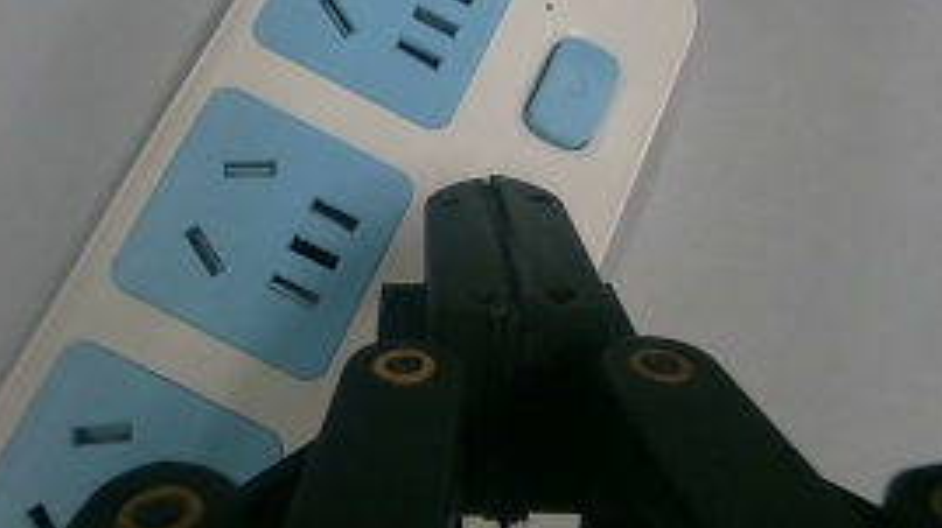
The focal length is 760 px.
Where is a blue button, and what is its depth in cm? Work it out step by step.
Pixel: (572, 92)
Edges: (541, 79), (608, 110)
Apparent span = sqrt((608 - 541)^2 + (110 - 79)^2) = 74 px
True span ≈ 1.2 cm
Depth = focal length * true span / apparent span = 760 * 1.2 / 74 = 12.3 cm
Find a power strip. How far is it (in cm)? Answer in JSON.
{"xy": [253, 222], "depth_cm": 11.3}
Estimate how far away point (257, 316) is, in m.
0.11
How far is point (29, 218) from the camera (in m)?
0.14
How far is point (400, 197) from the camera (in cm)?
11.7
